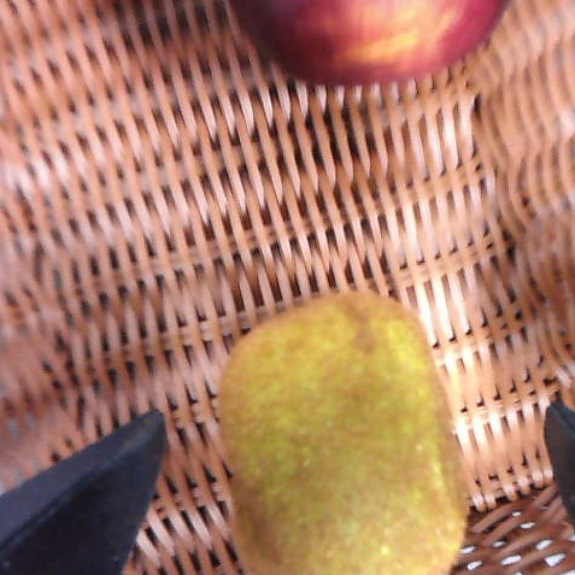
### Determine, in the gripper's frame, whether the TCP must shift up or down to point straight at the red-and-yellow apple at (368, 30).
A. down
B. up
B

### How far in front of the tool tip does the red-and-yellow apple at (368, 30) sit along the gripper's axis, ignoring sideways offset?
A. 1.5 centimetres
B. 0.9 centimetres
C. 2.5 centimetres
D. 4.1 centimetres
C

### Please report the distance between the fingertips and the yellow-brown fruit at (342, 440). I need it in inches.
0.5 inches

